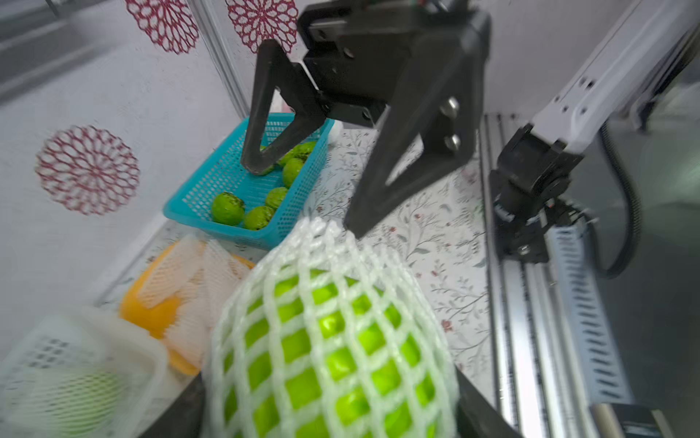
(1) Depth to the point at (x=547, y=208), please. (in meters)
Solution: 0.397 m
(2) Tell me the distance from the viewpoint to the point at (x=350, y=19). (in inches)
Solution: 4.8 in
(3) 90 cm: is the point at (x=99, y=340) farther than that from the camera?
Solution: No
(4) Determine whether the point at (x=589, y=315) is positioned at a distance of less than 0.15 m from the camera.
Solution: No
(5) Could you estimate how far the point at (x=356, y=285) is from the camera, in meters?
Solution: 0.066 m
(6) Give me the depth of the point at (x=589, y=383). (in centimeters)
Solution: 28.8 cm
